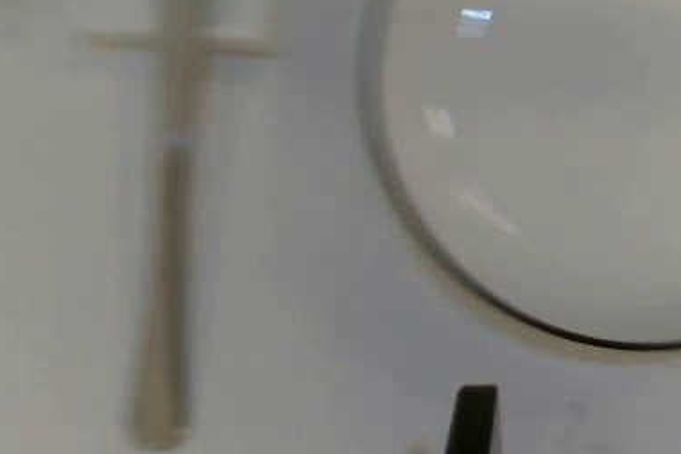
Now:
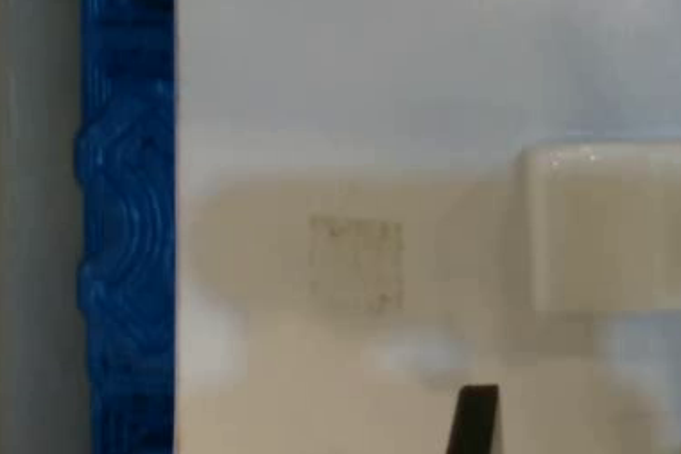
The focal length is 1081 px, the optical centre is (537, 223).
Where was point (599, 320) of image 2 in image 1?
[124, 56]
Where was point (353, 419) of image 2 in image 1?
out of view
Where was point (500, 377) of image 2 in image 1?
[69, 81]
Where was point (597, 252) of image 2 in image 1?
[111, 4]
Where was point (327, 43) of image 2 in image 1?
out of view
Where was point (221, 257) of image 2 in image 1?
out of view
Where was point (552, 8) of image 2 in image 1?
out of view
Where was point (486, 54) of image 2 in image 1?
out of view
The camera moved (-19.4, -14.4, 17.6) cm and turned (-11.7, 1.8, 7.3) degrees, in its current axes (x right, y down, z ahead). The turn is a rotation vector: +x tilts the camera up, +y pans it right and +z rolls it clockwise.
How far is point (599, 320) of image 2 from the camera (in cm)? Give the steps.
Match in image 1: (124, 56)
Lens distortion: small
Without the rotation = (124, 56) rotated by (11.7, -1.8, -7.3) degrees = (29, -123)
Disparity in x = 29 - 599 = -570 px
Pixels from centre = 29 - 537 = -508 px
Depth = (focal length * move right - pixels from centre * move ahead) / disparity = (1081 * (-19.4) - (-508) * 17.6) / (-570) = (-20971.4 - (-8940.8)) / (-570) = -12030.6 / (-570) = 21.1 cm
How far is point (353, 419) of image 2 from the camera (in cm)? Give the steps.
Match in image 1: out of view, so can't triangulate
Depth by eye ~ 22.2 cm
